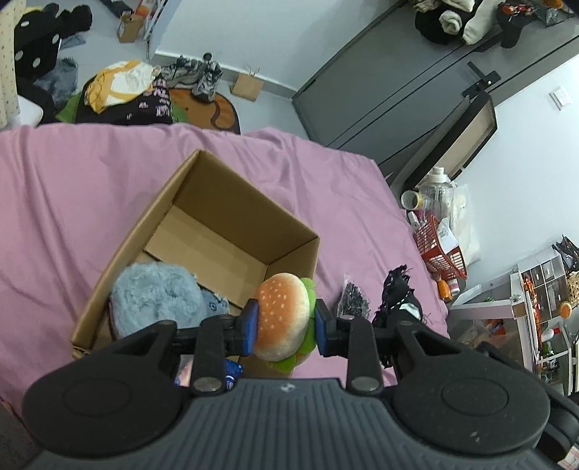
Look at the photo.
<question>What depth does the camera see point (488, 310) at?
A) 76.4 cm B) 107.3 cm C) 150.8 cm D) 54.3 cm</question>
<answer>D</answer>
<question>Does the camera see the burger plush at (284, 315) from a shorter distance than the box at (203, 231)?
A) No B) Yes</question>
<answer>B</answer>
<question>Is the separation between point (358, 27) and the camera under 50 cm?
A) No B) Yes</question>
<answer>A</answer>
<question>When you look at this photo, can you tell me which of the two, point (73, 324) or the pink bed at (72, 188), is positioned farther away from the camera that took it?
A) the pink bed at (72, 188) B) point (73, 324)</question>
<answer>A</answer>
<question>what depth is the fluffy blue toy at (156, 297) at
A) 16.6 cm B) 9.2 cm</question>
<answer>A</answer>
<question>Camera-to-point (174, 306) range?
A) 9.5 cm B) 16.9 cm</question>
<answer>B</answer>
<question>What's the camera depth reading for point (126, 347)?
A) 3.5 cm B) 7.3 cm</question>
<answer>B</answer>
